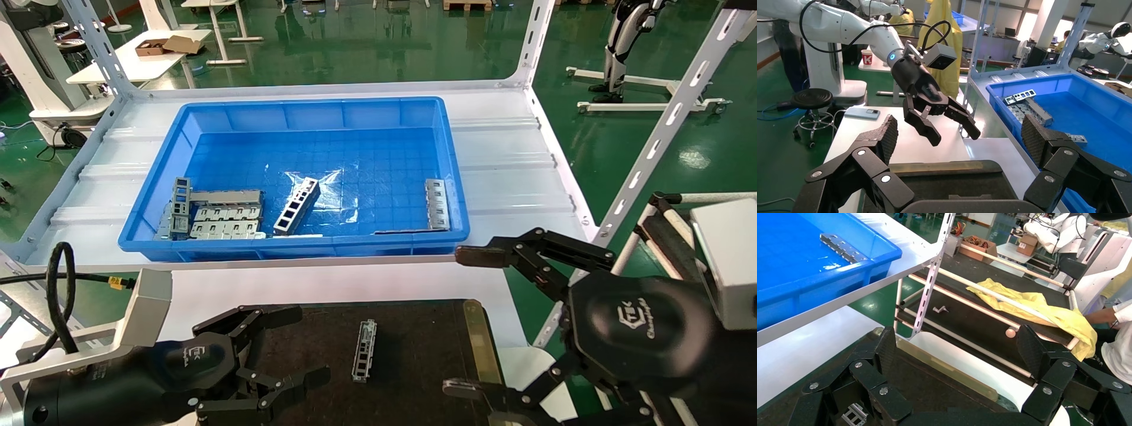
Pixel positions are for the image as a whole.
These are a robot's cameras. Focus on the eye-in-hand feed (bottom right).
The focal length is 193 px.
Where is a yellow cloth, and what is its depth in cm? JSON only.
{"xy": [1040, 306], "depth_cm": 100.8}
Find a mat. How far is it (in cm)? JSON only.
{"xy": [933, 391], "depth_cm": 52.6}
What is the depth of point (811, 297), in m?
0.260
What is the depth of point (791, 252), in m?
0.348
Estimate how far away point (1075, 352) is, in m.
0.919
